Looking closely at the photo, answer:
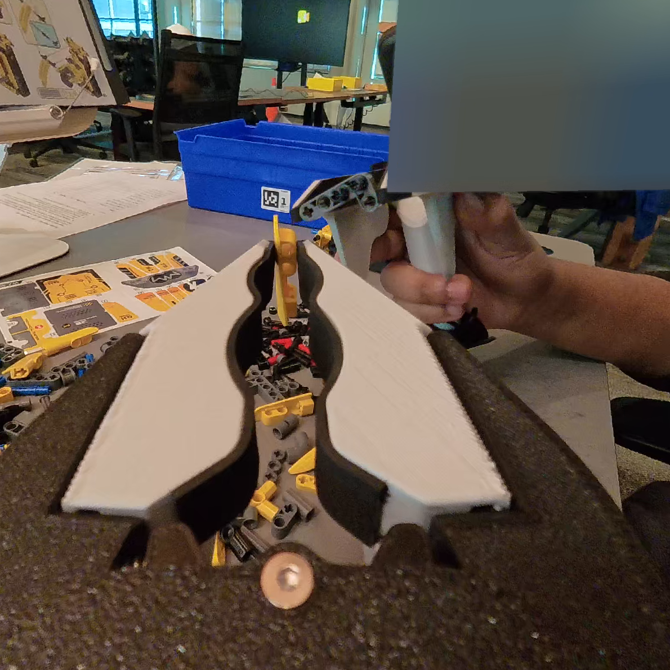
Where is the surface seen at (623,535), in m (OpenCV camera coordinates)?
(0.038, 0.026, 0.068)

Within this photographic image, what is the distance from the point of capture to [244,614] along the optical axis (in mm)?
52

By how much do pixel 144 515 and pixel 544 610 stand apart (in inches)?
2.01

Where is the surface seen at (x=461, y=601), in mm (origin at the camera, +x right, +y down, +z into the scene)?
(13, 29, 55)

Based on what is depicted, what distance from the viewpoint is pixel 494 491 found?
0.233ft

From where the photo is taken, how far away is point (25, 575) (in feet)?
0.182

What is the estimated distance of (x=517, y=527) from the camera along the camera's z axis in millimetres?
67

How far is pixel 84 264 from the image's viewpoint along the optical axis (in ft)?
1.397

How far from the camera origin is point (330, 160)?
526 millimetres

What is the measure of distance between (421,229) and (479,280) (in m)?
0.072

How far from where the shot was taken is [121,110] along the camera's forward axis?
197.5 cm

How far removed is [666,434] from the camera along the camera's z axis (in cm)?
44.6

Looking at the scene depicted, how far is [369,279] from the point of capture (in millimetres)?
467

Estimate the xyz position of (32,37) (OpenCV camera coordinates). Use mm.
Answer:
(-266, -262, 346)

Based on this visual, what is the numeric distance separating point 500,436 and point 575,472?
0.011m
